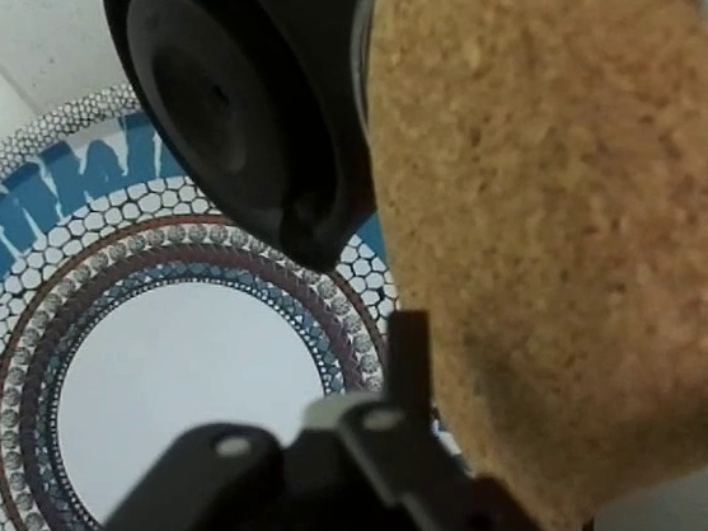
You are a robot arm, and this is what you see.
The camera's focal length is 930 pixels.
Q1. What depth would a depth sensor at the camera report for point (266, 139)? Give it in cm.
A1. Depth: 32.1 cm.

Q2. What depth would a depth sensor at the camera report for point (336, 272)? Give it in cm.
A2. Depth: 58.4 cm.

Q3. What depth would a depth sensor at the camera report for point (463, 19)? Give it in cm.
A3. Depth: 14.7 cm.

Q4. What depth would a depth sensor at the camera report for point (5, 14)? Give it in cm.
A4. Depth: 77.0 cm.

Q5. What depth would a depth sensor at the camera report for point (276, 193)? Give it in cm.
A5. Depth: 34.1 cm.

Q6. What depth would a depth sensor at the camera report for point (582, 66)? Give it in cm.
A6. Depth: 12.8 cm.

Q7. Measure the straight-line distance from point (276, 193) to point (33, 220). Give it in cm.
A7. Around 33.3 cm, point to point.

